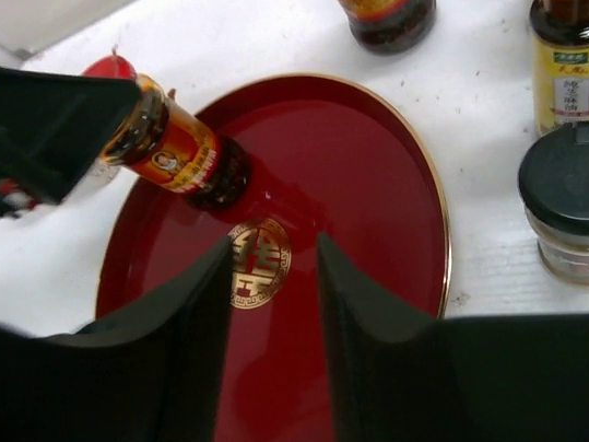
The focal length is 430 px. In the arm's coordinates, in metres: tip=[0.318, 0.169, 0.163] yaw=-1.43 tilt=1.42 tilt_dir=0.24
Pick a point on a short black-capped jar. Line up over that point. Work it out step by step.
Short black-capped jar: pixel (580, 200)
Where the gripper would land: (411, 318)
Error right in the image ≈ 0.093 m
Error up in the image ≈ 0.006 m
Image right, in the arm's axes = (cos(yaw), sin(yaw)) = (cos(-1.43), sin(-1.43)) = (0.140, -0.990)
Image up, in the arm's axes = (-sin(yaw), cos(yaw)) = (0.990, 0.140)
Move = error right × image right + error up × image up = 0.093 × (0.140, -0.990) + 0.006 × (0.990, 0.140) = (0.019, -0.091) m
New position = tip + move = (0.318, 0.169) + (0.019, -0.091) = (0.337, 0.078) m
Length of the move = √(0.019² + (-0.091)²) = 0.093 m
Lined up before moving (within 0.02 m)? 0.093 ≥ 0.02, so no
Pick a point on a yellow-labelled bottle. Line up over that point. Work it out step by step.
Yellow-labelled bottle: pixel (582, 53)
Where the gripper would land: (411, 318)
Error right in the image ≈ 0.112 m
Error up in the image ≈ 0.068 m
Image right, in the arm's axes = (cos(yaw), sin(yaw)) = (cos(-1.43), sin(-1.43)) = (0.140, -0.990)
Image up, in the arm's axes = (-sin(yaw), cos(yaw)) = (0.990, 0.140)
Move = error right × image right + error up × image up = 0.112 × (0.140, -0.990) + 0.068 × (0.990, 0.140) = (0.083, -0.101) m
New position = tip + move = (0.318, 0.169) + (0.083, -0.101) = (0.401, 0.068) m
Length of the move = √(0.083² + (-0.101)²) = 0.131 m
Lined up before moving (within 0.02 m)? 0.131 ≥ 0.02, so no
